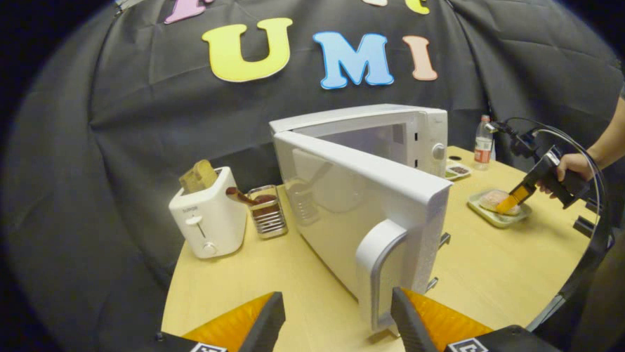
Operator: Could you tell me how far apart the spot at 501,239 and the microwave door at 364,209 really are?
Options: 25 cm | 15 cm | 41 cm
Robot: 41 cm
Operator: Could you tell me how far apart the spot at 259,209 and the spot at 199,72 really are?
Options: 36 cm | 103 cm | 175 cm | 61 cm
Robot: 61 cm
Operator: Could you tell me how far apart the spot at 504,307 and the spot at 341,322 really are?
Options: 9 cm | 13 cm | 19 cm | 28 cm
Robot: 28 cm
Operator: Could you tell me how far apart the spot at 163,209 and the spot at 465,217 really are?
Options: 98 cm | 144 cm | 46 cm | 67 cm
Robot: 98 cm
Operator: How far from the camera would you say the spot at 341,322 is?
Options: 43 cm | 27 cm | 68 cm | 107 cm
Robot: 27 cm
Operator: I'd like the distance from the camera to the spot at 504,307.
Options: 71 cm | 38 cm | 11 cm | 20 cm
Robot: 20 cm
